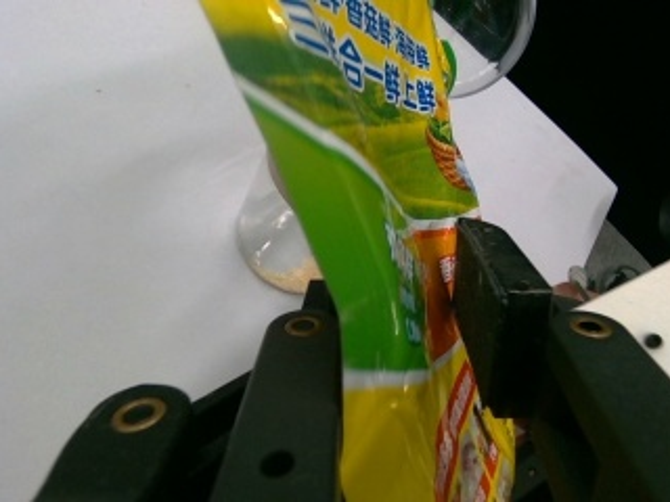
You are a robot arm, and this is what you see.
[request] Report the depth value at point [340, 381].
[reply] 6.7 centimeters
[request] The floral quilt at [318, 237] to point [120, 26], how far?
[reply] not in this picture
